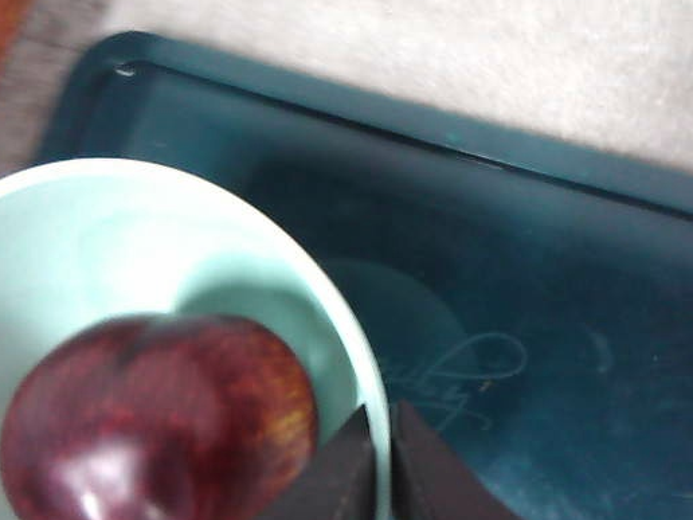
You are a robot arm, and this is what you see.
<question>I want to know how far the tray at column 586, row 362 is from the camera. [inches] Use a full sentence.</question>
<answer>The tray at column 586, row 362 appears at a camera distance of 6.3 inches.</answer>
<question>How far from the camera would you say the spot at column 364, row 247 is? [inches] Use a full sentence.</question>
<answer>The spot at column 364, row 247 sits 7.2 inches from the camera.</answer>
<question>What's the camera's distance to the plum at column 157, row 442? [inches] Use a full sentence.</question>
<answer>The range from the camera to the plum at column 157, row 442 is 4.4 inches.</answer>
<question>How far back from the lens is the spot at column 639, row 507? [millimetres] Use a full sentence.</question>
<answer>The spot at column 639, row 507 sits 150 millimetres from the camera.</answer>
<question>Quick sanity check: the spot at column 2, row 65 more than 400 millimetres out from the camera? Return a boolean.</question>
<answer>false</answer>
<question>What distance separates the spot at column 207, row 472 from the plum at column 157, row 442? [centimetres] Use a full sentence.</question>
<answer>Going straight from the spot at column 207, row 472 to the plum at column 157, row 442 covers 1.1 centimetres.</answer>
